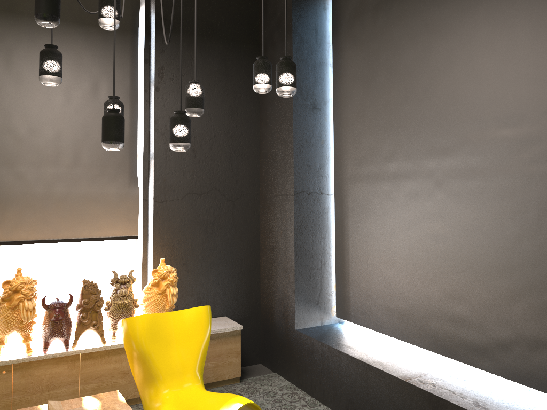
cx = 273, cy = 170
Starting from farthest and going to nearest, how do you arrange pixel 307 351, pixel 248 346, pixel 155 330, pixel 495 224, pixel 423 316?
1. pixel 248 346
2. pixel 307 351
3. pixel 423 316
4. pixel 155 330
5. pixel 495 224

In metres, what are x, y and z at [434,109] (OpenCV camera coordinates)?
(1.17, -0.45, 3.43)

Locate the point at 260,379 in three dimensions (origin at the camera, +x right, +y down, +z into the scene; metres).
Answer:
(-0.12, 1.93, 4.38)

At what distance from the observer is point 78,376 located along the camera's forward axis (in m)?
3.64

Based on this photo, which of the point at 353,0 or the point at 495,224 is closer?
the point at 495,224

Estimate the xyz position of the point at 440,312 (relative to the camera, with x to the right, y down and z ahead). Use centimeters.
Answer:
(118, 100, 334)

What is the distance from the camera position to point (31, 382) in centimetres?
349

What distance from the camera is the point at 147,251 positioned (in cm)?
453

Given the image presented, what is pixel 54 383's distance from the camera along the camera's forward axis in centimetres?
356

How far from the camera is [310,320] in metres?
4.33

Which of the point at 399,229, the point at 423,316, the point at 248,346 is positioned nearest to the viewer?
the point at 423,316

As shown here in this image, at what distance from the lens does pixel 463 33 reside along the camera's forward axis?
3224mm

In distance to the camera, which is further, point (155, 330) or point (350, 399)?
point (350, 399)

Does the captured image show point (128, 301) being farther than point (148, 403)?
Yes

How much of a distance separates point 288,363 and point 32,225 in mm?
2582

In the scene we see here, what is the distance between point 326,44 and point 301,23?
13.1 inches

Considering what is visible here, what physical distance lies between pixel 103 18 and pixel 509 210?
75.5ft

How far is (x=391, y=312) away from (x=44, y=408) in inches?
102

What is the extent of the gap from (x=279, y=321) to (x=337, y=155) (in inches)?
65.9

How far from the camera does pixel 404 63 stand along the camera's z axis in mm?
3709

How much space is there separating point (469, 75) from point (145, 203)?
3060 millimetres

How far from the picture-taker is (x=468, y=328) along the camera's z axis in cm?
314

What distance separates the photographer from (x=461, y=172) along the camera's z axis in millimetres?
3214
